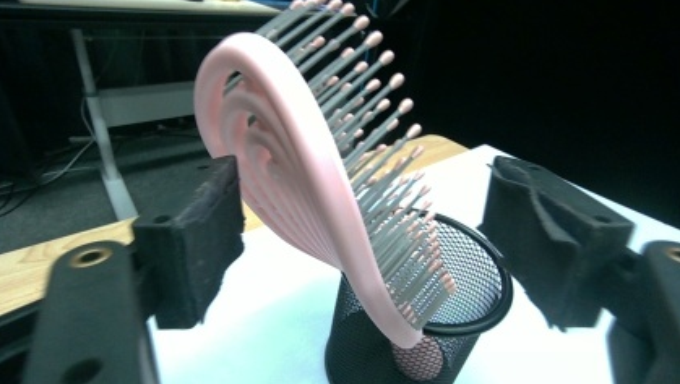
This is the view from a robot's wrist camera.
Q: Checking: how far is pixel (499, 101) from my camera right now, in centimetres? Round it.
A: I'd say 116 cm.
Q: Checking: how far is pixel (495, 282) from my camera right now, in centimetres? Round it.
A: I'd say 18 cm.
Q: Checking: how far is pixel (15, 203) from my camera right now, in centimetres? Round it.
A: I'd say 131 cm.
